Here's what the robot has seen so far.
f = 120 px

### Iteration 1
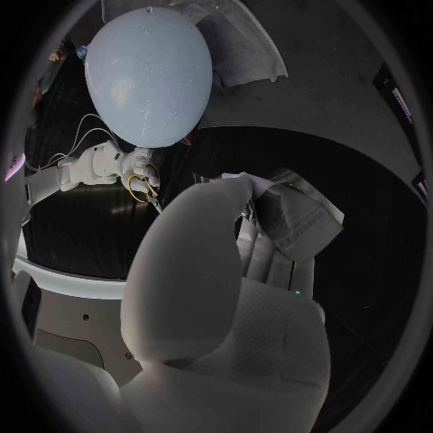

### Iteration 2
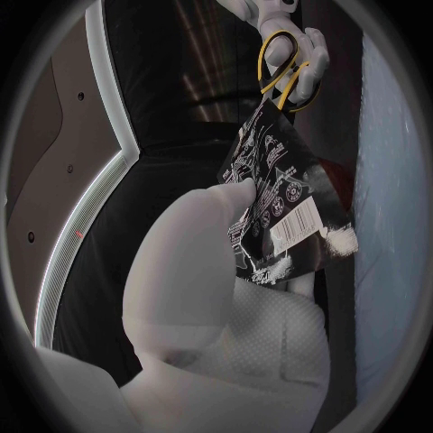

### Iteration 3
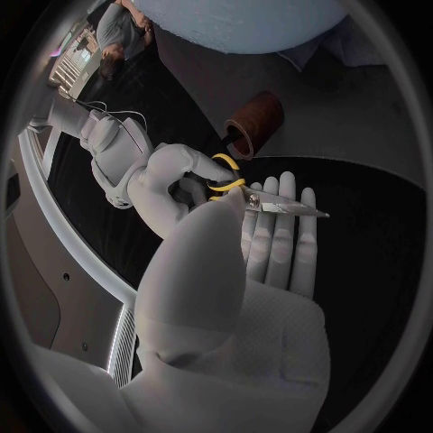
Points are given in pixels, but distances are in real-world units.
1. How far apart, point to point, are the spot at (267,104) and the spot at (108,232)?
51.6in
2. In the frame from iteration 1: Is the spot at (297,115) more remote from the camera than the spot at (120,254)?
no
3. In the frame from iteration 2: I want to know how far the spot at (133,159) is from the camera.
44.2in
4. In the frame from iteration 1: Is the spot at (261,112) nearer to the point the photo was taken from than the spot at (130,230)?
yes
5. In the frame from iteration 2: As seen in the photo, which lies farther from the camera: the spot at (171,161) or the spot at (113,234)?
the spot at (171,161)
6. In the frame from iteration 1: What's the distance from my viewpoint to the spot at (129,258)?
43.8in
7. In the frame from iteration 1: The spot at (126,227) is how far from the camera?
40.1in
